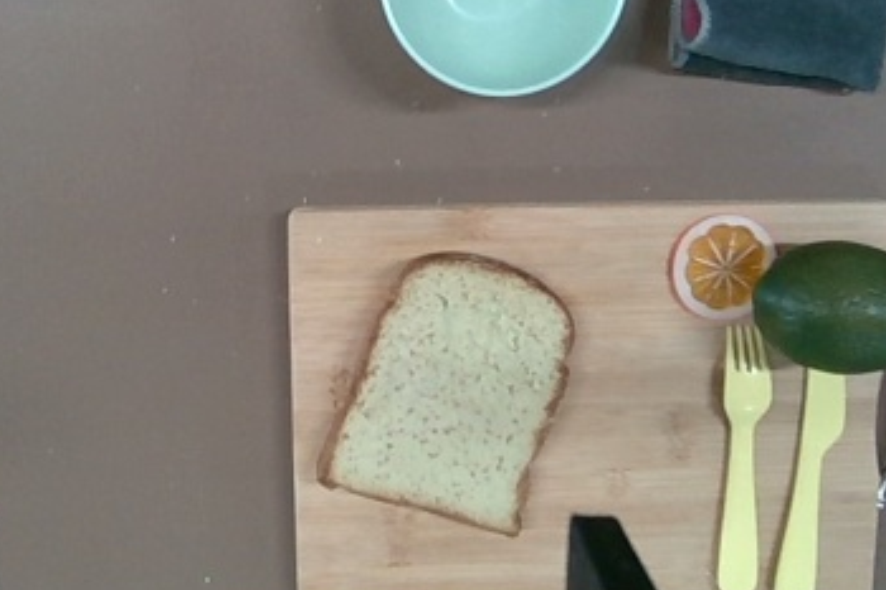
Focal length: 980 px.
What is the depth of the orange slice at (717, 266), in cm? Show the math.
Real span ≈ 5.7 cm
Opposite edges: (695, 313), (741, 217)
Span in the image = sqrt((741 - 695)^2 + (313 - 217)^2) = 106 px
Distance from the camera = focal length * real span / span in the image = 980 * 5.7 / 106 = 52.7 cm
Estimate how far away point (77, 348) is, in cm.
54.7
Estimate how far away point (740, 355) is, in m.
0.529
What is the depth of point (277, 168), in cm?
53.5
